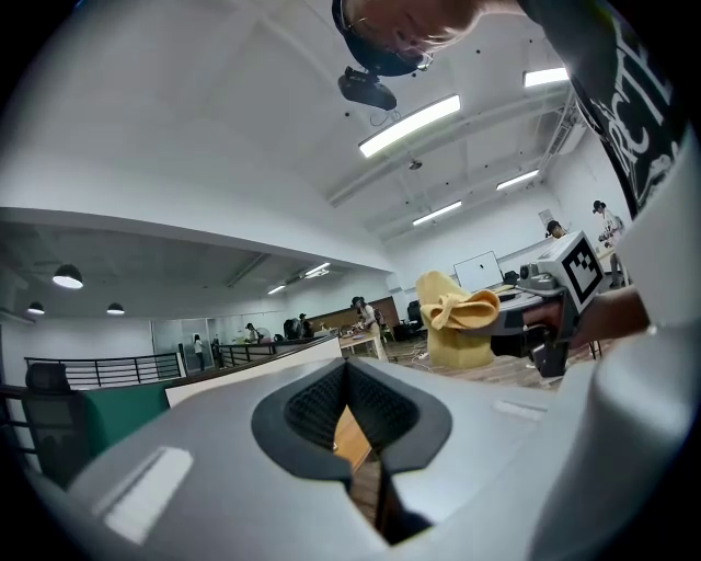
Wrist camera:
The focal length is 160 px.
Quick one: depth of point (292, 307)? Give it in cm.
About 651.6cm.
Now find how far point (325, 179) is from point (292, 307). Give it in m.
Close to 5.152m.
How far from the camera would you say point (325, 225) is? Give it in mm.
Roughly 2796mm.
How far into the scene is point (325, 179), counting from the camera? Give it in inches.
109.6in.
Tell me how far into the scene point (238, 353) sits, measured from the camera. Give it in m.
It's about 4.206m away.
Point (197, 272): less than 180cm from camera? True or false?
False
